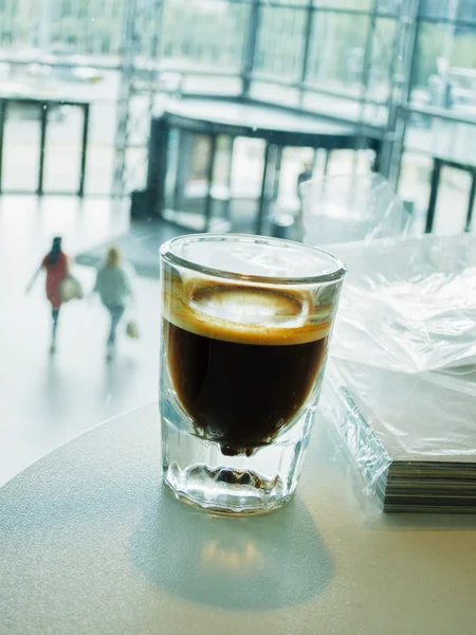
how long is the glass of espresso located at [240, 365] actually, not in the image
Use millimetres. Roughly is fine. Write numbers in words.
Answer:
Eighty-six millimetres
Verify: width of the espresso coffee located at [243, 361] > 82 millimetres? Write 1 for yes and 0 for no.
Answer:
0
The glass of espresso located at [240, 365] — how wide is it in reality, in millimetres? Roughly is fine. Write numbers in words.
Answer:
Fifty millimetres
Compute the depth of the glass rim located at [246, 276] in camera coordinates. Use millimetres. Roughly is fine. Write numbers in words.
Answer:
Four hundred twenty-nine millimetres
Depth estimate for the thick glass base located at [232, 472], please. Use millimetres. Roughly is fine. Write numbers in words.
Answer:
Four hundred fifty millimetres
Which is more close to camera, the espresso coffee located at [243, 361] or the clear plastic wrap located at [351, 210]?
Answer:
The espresso coffee
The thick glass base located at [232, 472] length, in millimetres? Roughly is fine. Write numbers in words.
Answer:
Forty-three millimetres
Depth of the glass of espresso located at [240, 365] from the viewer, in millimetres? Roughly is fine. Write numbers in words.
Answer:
Four hundred thirty-six millimetres
